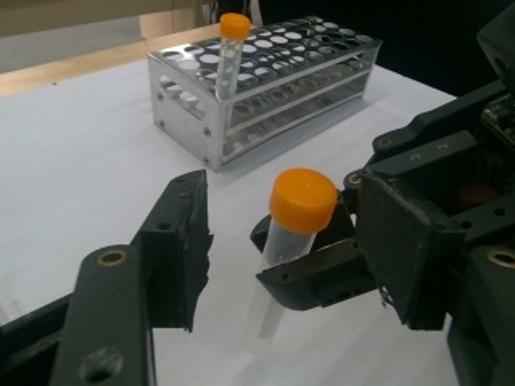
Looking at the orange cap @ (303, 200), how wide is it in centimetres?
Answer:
Roughly 2 centimetres
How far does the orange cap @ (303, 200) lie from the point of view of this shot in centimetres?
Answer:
Roughly 11 centimetres
